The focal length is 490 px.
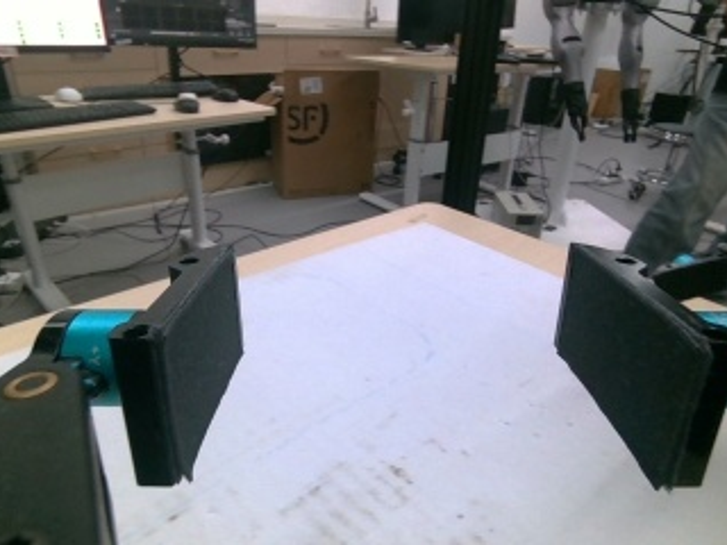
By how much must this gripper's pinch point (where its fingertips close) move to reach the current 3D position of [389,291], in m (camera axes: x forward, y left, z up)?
(0.363, -0.017, -0.011)

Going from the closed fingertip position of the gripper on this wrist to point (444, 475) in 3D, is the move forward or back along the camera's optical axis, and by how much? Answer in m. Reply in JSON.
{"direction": "forward", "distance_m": 0.174}

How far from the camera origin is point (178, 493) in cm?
26.7

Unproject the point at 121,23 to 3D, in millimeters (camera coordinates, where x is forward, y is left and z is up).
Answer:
(1519, 757, 778)

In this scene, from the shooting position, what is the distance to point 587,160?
3385mm

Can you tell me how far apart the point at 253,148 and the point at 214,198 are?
37.4 centimetres

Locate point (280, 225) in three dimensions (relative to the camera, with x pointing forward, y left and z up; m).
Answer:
(2.336, 0.394, 0.221)

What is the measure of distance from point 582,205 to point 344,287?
2438 millimetres

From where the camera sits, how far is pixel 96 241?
2.100 meters

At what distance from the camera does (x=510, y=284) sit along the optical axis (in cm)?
50.2

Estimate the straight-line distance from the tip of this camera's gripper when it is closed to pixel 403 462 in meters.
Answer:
0.211

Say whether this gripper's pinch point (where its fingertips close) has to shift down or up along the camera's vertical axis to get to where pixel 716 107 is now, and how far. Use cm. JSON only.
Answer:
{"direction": "up", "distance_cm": 43.0}

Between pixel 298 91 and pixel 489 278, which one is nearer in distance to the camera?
pixel 489 278

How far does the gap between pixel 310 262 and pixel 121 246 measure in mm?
1827

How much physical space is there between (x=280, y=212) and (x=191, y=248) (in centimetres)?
60.8

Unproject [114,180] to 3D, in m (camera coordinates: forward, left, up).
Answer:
(1.736, 0.886, 0.328)

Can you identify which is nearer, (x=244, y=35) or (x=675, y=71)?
(x=244, y=35)

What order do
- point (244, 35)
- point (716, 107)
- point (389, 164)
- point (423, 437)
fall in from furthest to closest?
point (389, 164), point (244, 35), point (716, 107), point (423, 437)

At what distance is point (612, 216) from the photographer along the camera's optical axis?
101.24 inches

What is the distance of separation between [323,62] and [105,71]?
3.910 ft

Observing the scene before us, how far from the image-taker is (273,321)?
1.385 ft

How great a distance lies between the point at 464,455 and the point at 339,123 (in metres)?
2.508

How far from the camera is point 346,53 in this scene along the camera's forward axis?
296.6cm

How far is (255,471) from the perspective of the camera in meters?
0.284

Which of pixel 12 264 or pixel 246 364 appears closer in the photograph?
pixel 246 364

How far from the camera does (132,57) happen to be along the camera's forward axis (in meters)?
2.188

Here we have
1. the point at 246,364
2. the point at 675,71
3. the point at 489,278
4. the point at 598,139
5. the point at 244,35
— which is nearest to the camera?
the point at 246,364
